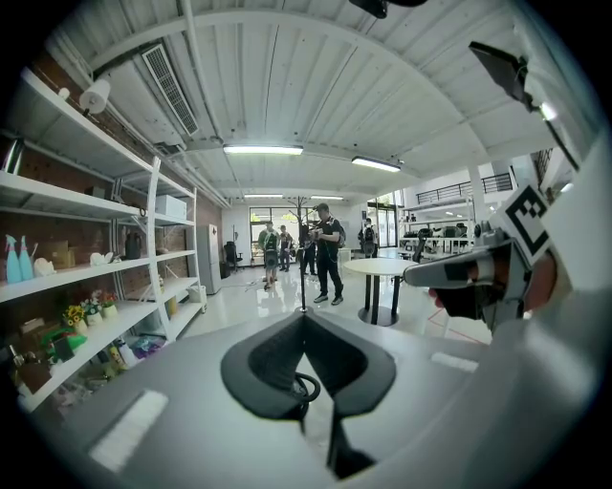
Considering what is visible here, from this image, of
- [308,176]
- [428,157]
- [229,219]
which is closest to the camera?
[428,157]

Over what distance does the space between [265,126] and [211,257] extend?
2.597 metres

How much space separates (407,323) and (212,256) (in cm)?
354.8

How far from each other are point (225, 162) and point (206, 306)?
2929 mm

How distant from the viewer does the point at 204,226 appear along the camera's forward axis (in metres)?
2.555

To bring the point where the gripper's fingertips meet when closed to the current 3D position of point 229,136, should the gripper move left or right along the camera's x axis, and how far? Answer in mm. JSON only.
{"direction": "left", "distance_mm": 1215}

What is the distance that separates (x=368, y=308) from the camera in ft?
6.412

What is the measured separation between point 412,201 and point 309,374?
296.47 inches

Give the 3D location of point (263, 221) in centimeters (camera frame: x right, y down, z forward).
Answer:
(-156.1, -97.4, 530.0)

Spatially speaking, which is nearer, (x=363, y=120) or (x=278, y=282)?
(x=363, y=120)

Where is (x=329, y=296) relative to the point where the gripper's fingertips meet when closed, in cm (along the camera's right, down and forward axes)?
(44.7, 87.2, 247.6)

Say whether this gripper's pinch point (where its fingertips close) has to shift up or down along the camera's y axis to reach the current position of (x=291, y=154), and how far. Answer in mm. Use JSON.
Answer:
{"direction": "up", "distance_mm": 1946}

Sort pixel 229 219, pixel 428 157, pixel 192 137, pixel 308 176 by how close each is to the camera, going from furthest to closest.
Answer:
pixel 229 219 > pixel 308 176 > pixel 428 157 > pixel 192 137

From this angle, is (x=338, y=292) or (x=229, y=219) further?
(x=229, y=219)

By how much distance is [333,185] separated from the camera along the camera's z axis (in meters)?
4.390

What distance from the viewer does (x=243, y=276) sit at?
4.212 metres

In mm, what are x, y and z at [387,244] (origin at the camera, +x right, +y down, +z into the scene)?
(3173, -71, 5106)

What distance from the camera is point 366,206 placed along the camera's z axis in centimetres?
513.4

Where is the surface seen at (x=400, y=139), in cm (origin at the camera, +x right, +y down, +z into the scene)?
(170.9, -192.5, 196.8)

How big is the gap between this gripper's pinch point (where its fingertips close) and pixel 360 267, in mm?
1642

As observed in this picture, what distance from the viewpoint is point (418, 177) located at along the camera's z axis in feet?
10.041

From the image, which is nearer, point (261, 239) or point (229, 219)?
point (261, 239)

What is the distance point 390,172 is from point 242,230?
17.181 feet

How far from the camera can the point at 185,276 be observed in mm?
2452

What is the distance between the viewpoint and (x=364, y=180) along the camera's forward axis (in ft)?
13.118

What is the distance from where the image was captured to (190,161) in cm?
233.2

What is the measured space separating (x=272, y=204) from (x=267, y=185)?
1.443 metres
